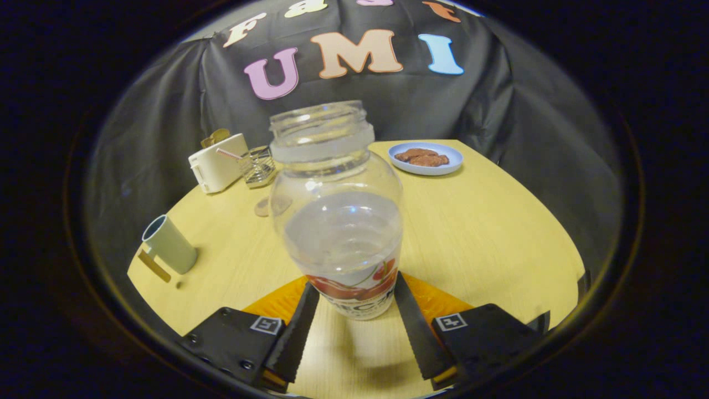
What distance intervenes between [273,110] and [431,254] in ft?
2.889

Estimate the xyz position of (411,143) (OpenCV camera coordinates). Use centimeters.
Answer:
(15.5, -21.3, 48.8)

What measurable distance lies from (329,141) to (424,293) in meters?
0.127

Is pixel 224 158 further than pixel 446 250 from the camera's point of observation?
Yes

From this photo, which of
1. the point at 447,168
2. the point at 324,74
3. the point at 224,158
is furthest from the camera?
the point at 324,74

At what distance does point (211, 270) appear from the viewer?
226 mm

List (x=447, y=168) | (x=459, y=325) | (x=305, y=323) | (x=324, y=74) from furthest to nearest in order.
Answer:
(x=324, y=74), (x=447, y=168), (x=305, y=323), (x=459, y=325)

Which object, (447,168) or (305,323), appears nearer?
(305,323)

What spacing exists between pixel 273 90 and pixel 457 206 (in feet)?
2.897

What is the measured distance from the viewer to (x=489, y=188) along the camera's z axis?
1.075 feet

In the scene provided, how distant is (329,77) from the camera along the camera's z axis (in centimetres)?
55.0

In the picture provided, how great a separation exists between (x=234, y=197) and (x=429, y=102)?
76.9cm

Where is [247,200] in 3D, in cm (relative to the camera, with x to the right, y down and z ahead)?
(-26.5, -1.6, 37.7)

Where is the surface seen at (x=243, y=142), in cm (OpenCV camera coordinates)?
(-40.8, -26.1, 51.8)

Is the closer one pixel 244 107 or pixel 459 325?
pixel 459 325

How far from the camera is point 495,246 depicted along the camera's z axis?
0.212m

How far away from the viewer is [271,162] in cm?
46.0

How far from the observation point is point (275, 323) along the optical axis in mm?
68

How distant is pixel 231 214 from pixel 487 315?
461 millimetres

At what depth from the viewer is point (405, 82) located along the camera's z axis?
533 mm

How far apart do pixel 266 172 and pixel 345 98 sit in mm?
475

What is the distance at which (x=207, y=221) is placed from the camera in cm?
33.3

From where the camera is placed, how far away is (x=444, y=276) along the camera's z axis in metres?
0.193
